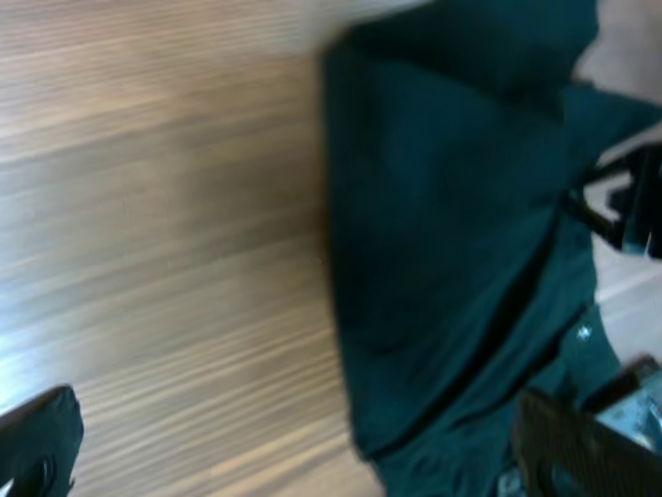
Report the depth value at the point at (596, 76). Depth: 13.1 inches.
Which one is more distant from the lens: the point at (596, 376) or the point at (451, 256)? The point at (596, 376).
Tell me the distance from the viewpoint to the point at (506, 207). Estimated at 13.0 inches.
Along the viewing direction, how far away is the point at (99, 229)? Estimated at 8.5 inches.
How much distance separates the camera from the point at (196, 476)? Roughly 11.5 inches.
Compute the depth of the point at (378, 320) in camera coordinates. About 12.4 inches from the camera.
